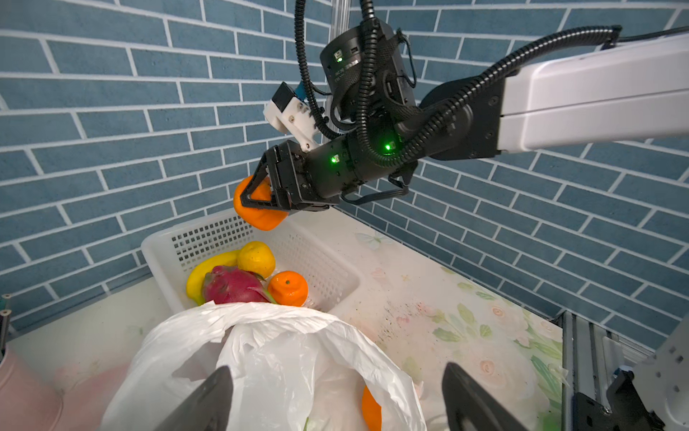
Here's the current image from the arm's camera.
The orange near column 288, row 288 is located 0.373 m from the end effector's fingertips.
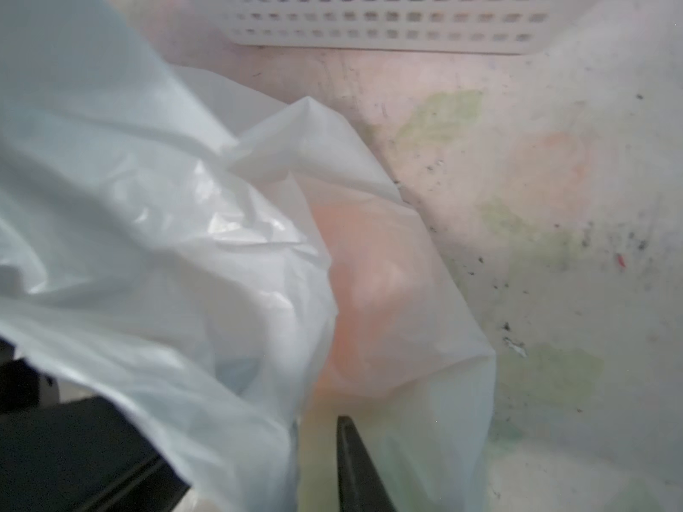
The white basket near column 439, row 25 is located 0.180 m from the end effector's fingertips.
